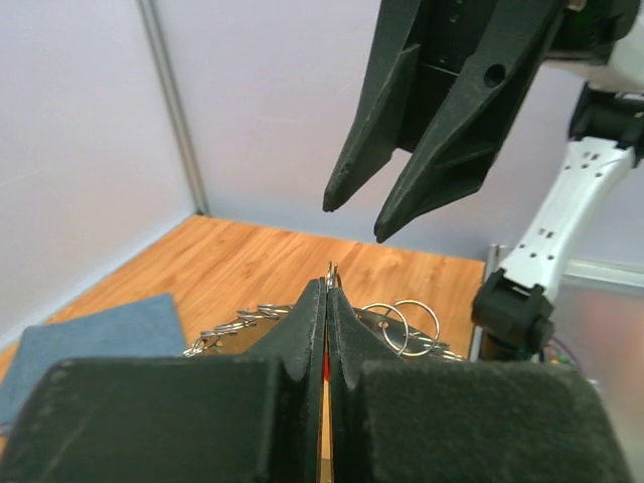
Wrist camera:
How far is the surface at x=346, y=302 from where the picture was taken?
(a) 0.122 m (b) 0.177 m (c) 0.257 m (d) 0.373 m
(a)
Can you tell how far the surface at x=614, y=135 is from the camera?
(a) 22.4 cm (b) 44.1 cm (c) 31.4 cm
(b)
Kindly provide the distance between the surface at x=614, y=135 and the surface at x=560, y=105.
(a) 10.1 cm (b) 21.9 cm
(b)
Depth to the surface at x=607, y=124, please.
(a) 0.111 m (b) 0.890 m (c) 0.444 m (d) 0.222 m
(c)
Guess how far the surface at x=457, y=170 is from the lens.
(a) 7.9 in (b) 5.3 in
(a)
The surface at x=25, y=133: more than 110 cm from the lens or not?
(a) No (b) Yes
(a)
